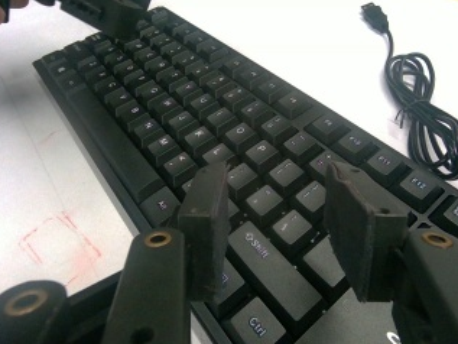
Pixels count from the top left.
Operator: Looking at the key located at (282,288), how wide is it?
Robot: It measures about 1.6 centimeters.
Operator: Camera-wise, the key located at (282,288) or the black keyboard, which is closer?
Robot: The key, I think.
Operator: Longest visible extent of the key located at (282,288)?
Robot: 4.7 centimeters or so.
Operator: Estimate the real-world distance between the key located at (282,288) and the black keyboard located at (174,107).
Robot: Close to 12.8 centimeters.
